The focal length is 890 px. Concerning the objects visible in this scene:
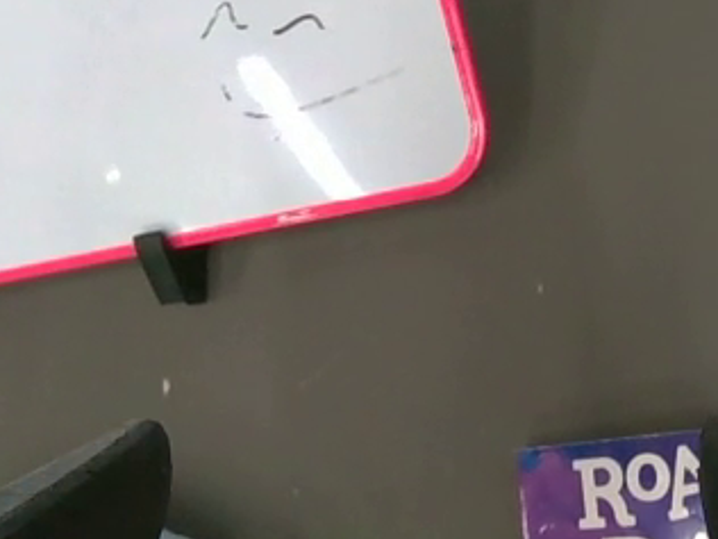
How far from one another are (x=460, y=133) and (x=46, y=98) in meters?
0.162

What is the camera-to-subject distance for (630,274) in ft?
1.050

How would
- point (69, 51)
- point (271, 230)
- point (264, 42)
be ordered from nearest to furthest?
1. point (264, 42)
2. point (69, 51)
3. point (271, 230)

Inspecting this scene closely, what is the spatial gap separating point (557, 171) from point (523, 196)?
1.6 cm

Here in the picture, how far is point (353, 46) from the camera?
1.041 ft

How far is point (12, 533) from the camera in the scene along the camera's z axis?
0.324 ft

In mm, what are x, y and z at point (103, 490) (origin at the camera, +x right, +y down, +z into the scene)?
(-34, 30, 123)

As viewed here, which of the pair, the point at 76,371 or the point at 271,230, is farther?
the point at 76,371

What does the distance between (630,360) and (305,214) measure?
134mm

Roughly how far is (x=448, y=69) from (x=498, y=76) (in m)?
0.057

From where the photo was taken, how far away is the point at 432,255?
13.96 inches

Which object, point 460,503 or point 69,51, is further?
point 69,51

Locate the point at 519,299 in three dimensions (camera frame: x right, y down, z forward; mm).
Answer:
(61, 11, 336)

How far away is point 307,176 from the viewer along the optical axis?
1.120ft

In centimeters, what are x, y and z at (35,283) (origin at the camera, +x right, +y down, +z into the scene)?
(-15.0, 0.7, 43.3)

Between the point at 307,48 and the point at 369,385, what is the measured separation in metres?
0.129

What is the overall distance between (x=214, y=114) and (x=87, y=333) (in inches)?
5.19

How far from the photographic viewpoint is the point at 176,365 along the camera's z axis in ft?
1.284

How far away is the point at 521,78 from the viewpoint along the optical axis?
0.356 metres

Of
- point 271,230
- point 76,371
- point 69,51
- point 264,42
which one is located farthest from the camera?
point 76,371

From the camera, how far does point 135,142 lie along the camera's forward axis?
14.04 inches

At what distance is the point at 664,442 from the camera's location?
28.5cm
